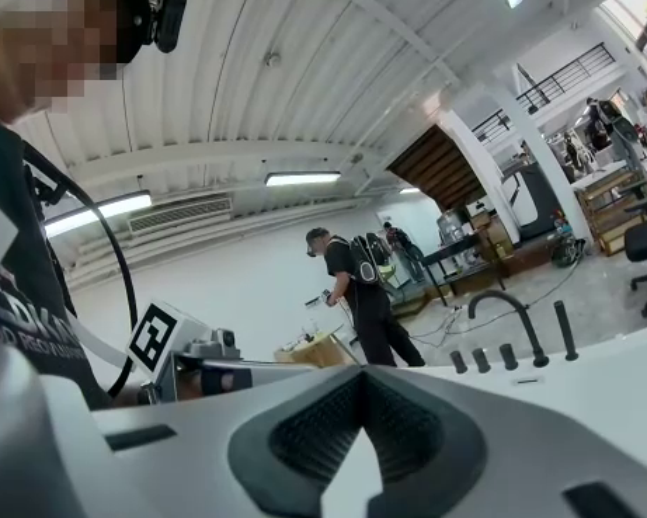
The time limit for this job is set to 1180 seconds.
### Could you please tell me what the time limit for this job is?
1180 seconds

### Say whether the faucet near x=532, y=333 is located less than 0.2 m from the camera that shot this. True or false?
False.

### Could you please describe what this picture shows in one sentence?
A wide-angle view from a gripper shows a white-walled workshop with a dark curved faucet at a white surface, a person close by on the left, and others wearing caps or backpacks working further back.

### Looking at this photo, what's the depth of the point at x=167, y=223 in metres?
2.19 m.

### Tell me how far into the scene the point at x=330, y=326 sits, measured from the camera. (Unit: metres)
3.43 m.

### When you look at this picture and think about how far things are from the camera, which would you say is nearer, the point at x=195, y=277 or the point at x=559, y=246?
The point at x=559, y=246.

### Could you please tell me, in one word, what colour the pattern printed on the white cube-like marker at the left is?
Black

